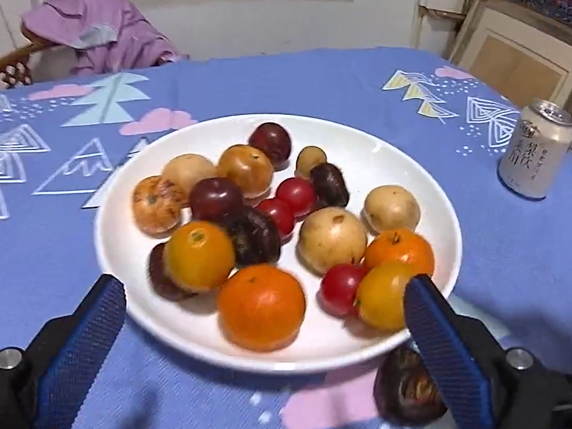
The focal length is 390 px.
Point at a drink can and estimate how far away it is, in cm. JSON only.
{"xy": [543, 133], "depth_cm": 29.4}
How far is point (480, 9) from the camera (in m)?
1.256
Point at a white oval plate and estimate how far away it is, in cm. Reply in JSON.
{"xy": [326, 343], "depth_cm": 20.4}
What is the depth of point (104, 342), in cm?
9.4
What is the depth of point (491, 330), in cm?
21.7
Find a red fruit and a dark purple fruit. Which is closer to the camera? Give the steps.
Red fruit: at (337, 294), depth ≈ 21.0 cm
Dark purple fruit: at (215, 198), depth ≈ 25.9 cm
Depths: 21.0 < 25.9
Closer: red fruit
